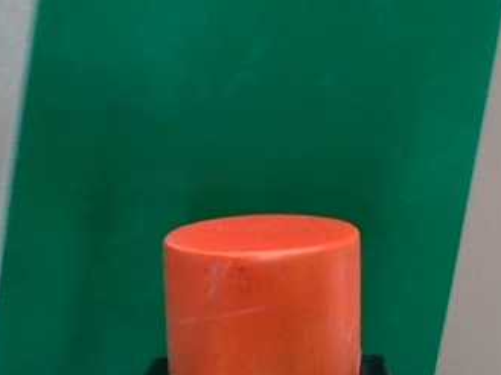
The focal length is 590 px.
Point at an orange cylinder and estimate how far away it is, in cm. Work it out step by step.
Pixel: (262, 287)
Edges: (169, 369), (357, 369)
Size in the image = 357 - 169 = 188 px
Real size ≈ 4.1 cm
Distance from the camera = focal length · real size / size in the image = 590 · 4.1 / 188 = 12.9 cm
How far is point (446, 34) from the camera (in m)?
0.20
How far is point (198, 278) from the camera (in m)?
0.12
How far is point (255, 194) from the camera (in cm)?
18.7
